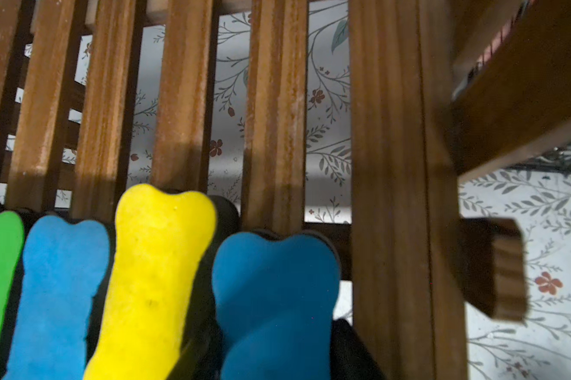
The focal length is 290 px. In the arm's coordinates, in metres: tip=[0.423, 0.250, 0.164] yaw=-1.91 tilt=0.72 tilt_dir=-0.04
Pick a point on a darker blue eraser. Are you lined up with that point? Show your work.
Darker blue eraser: at (276, 296)
Spot straight below the gripper: (279, 334)
Offset right in the image ~ 0.004 m
Offset up in the image ~ 0.013 m
Image right, in the arm's axes = (cos(yaw), sin(yaw)) = (cos(-1.91), sin(-1.91)) = (-0.333, -0.943)
Image up, in the arm's axes = (-sin(yaw), cos(yaw)) = (0.943, -0.333)
Move = offset right * image right + offset up * image up = 0.004 * (-0.333, -0.943) + 0.013 * (0.943, -0.333) = (0.011, -0.008) m
New position = tip + move = (0.423, 0.250) + (0.011, -0.008) = (0.434, 0.242) m
Length of the move = sqrt(0.011**2 + (-0.008)**2) = 0.014 m
Lined up (within 0.02 m)? 0.014 < 0.02, so yes
